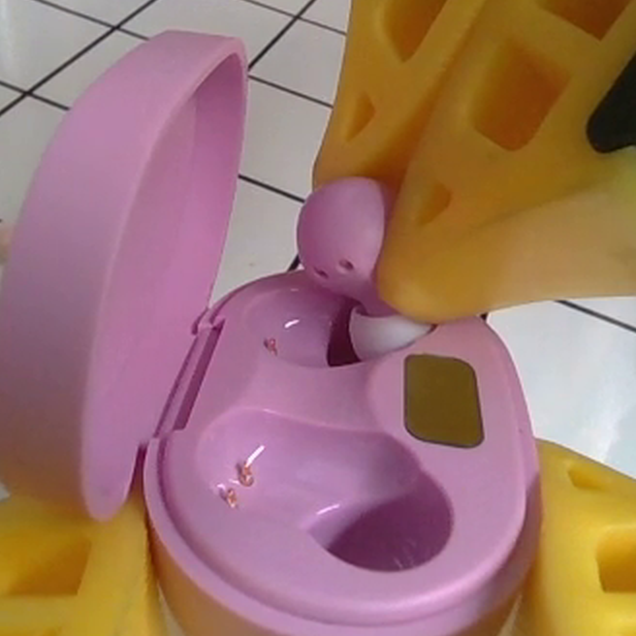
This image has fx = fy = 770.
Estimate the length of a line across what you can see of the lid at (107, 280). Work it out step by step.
True size: about 4.4 cm
Endpoints: (52, 501), (170, 33)
Size in pixels = sqrt((170 - 52)^2 + (501 - 33)^2) = 483 px
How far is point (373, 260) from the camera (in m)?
0.091
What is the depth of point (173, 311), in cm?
9.3
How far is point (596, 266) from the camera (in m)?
0.086
